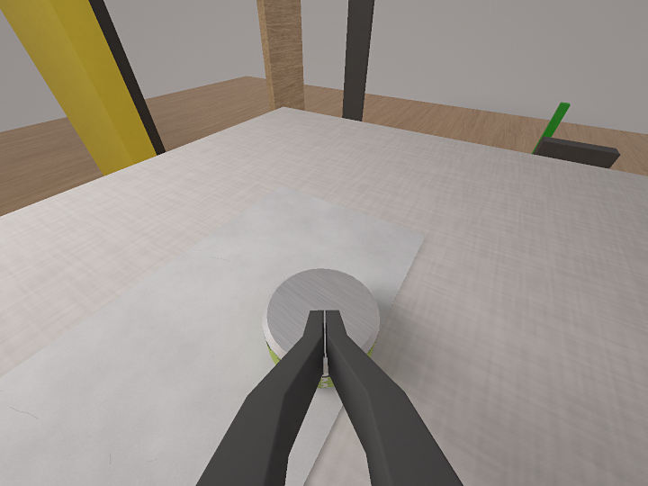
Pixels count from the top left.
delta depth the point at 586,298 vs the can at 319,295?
approximately 45 millimeters

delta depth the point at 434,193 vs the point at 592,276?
approximately 115 millimeters

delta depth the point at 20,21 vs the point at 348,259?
approximately 919 millimeters

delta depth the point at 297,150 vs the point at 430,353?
approximately 280 millimeters

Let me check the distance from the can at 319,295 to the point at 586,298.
approximately 252 millimeters

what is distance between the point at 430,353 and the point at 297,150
approximately 402 millimeters

